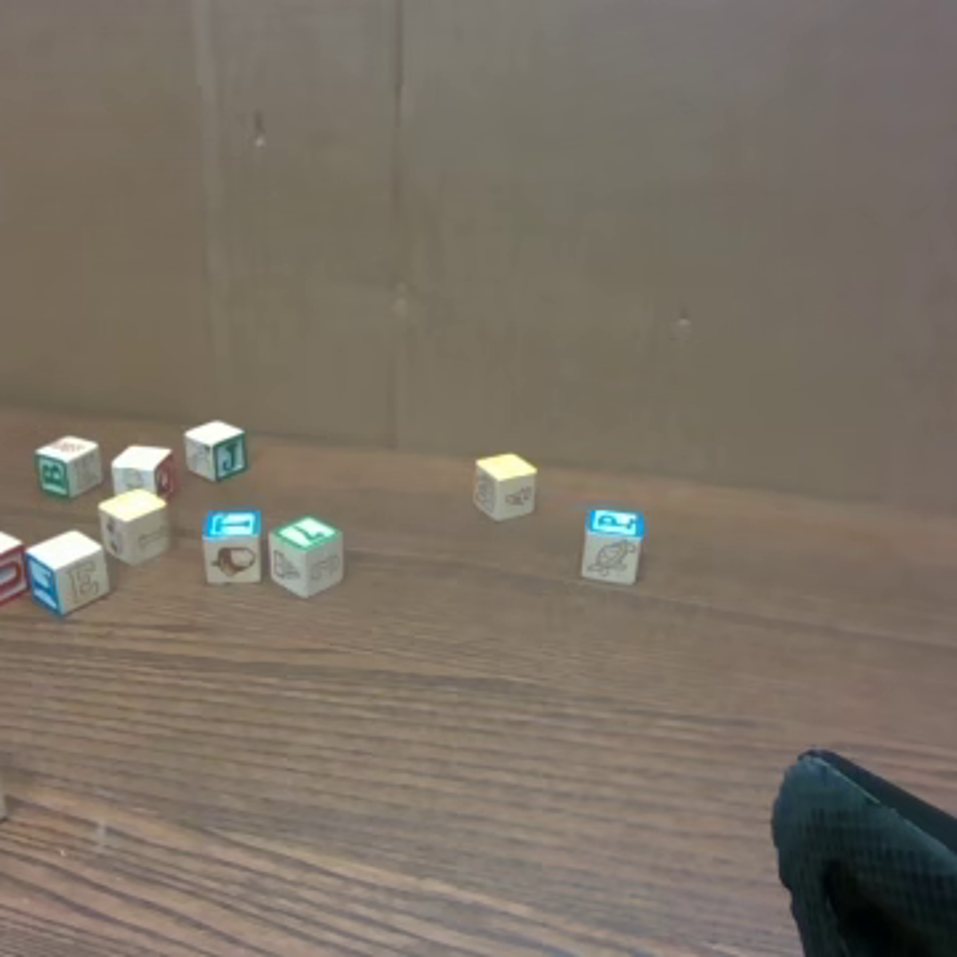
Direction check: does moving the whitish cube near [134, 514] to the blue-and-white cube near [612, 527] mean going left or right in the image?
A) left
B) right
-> B
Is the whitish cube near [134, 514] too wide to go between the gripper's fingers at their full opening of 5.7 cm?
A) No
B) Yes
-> A
